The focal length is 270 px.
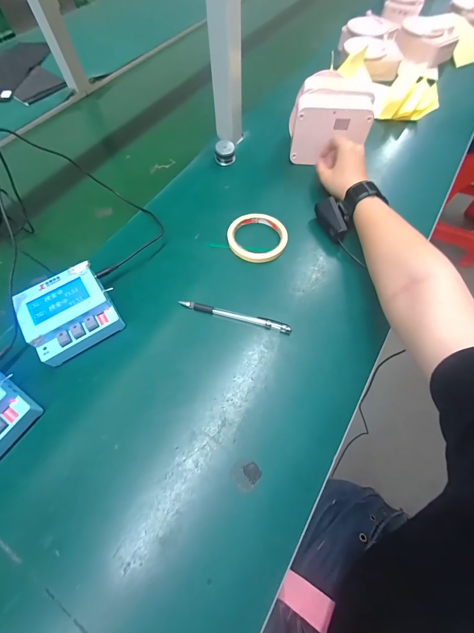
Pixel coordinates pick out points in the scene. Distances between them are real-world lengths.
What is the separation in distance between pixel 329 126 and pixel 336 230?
0.199 m

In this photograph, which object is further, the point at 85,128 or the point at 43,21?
the point at 85,128

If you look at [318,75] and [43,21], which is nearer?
[318,75]

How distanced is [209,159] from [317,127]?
205mm

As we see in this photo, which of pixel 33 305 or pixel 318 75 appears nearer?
pixel 33 305

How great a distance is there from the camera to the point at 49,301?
0.346 m

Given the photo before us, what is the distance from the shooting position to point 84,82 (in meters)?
0.666

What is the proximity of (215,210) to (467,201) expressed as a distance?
5.220 feet

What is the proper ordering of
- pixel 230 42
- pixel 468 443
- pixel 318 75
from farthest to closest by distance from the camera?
pixel 318 75, pixel 230 42, pixel 468 443

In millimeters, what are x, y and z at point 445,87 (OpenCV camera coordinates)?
(558, -613, 719)

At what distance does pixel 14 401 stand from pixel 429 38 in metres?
1.091

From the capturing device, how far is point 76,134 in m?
0.700

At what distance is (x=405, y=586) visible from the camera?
218 millimetres

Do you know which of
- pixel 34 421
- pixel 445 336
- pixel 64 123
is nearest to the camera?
pixel 445 336

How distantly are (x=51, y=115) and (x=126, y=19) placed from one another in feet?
1.516

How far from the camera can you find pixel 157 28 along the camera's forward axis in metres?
0.856

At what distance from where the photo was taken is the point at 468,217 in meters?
1.462

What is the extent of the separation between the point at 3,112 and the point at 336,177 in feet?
2.507

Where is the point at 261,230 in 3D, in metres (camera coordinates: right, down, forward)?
(0.042, -0.144, 0.450)

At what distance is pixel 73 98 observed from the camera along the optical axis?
0.669 meters

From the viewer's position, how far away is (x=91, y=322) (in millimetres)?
344

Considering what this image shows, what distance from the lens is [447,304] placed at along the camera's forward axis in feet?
0.814

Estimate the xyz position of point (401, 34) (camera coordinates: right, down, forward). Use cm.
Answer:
(41.5, -71.1, 68.0)
